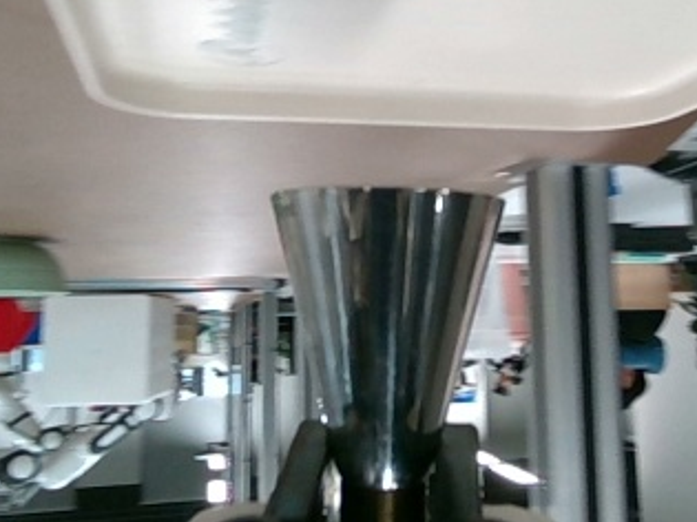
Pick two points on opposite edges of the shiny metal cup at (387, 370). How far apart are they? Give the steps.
Physical size ≈ 4.7 cm
Opposite edges: (387, 189), (387, 489)
Size in the image = 489 - 189 = 300 px
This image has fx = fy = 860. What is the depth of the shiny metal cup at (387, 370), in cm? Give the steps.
Distance from the camera = focal length * physical size / size in the image = 860 * 4.7 / 300 = 13.5 cm
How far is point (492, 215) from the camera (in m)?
0.142
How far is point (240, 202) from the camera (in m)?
0.641
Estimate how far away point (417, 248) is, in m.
0.132
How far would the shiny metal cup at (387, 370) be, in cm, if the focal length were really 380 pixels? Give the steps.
Distance from the camera = focal length * physical size / size in the image = 380 * 4.7 / 300 = 6.0 cm
